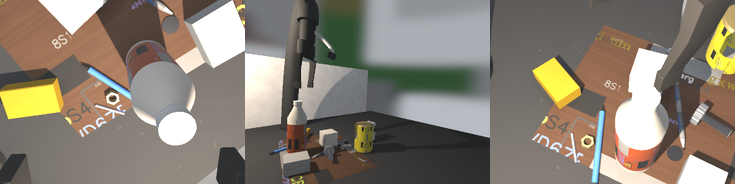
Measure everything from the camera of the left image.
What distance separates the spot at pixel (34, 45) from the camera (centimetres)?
35.6 cm
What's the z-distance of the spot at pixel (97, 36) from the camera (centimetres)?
35.3 cm
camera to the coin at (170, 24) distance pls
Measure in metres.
0.347 m
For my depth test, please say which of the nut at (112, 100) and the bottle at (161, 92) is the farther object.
The nut
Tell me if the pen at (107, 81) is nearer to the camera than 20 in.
Yes
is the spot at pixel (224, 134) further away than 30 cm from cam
Yes
